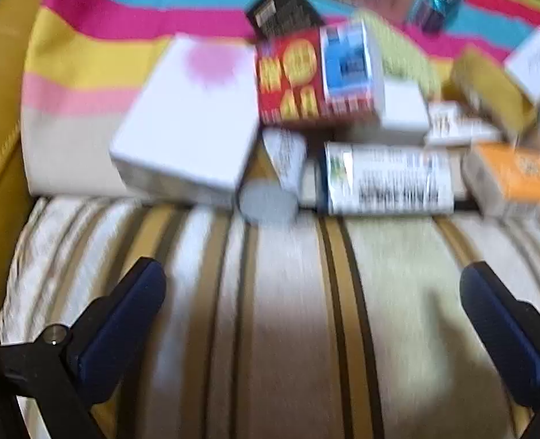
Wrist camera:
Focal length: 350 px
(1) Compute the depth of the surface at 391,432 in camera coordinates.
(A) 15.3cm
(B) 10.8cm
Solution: (B)
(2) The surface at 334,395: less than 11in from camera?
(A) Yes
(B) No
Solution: (A)
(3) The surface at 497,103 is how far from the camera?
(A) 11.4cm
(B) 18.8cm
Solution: (B)
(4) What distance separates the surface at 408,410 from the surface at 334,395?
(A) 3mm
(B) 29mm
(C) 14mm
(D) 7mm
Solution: (B)
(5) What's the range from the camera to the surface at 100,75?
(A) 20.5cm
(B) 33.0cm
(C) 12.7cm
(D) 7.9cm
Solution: (A)
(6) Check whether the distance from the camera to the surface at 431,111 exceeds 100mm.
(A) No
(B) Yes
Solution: (B)
